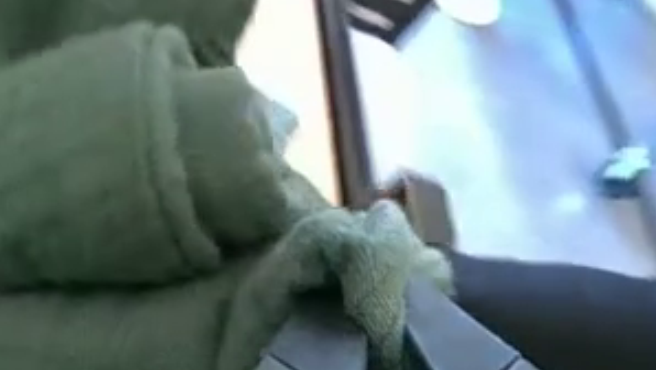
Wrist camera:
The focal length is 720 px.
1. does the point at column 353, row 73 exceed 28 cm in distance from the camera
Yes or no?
yes
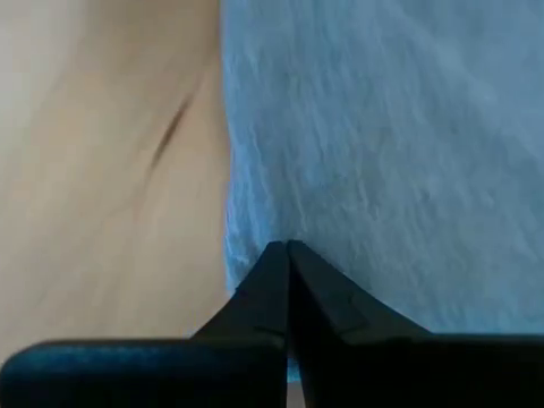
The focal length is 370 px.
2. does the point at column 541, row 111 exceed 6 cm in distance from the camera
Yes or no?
yes
